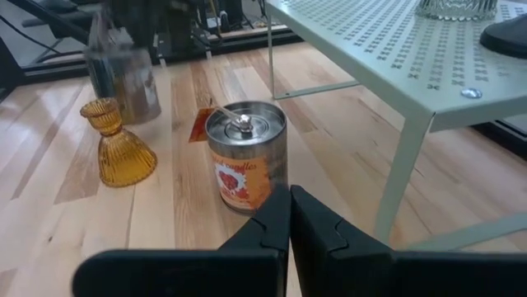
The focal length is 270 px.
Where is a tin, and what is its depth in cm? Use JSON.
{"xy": [248, 139], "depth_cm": 22.9}
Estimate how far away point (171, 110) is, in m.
0.452
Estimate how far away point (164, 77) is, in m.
0.564
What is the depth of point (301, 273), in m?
0.081
